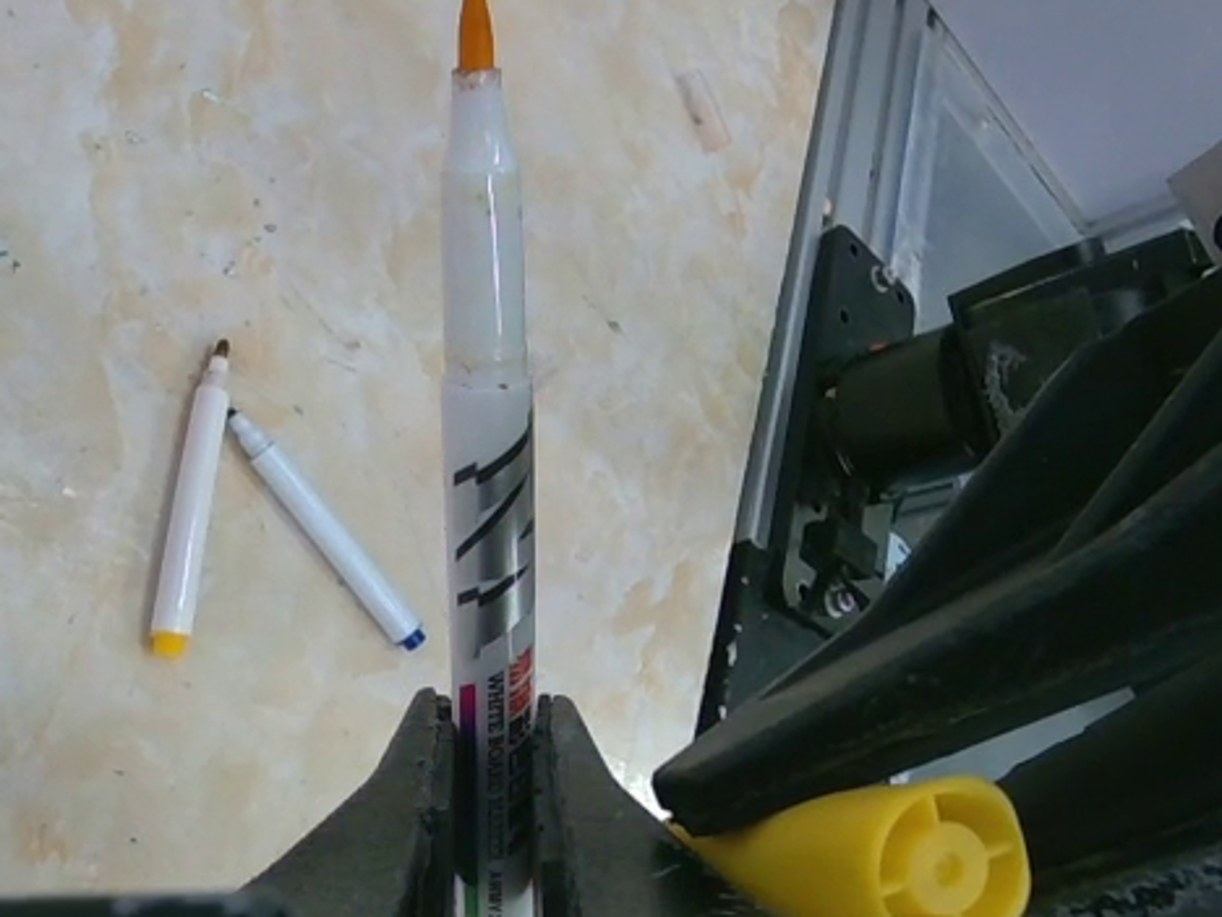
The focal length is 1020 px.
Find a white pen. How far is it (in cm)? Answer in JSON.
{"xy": [398, 623], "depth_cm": 29.6}
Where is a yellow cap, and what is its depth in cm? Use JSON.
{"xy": [920, 852], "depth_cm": 6.7}
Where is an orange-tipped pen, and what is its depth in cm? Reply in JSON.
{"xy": [473, 14], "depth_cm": 9.2}
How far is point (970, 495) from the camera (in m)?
0.108
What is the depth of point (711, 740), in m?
0.092
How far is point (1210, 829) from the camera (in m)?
0.069
